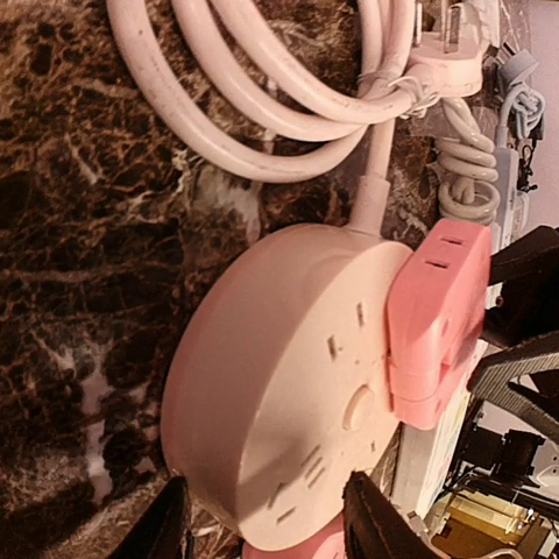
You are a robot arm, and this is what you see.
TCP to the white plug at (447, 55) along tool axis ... 3 inches
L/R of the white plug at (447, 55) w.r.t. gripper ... right
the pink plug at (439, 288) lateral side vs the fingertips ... right
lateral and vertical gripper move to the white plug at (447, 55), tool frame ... right 3 inches and up 4 inches
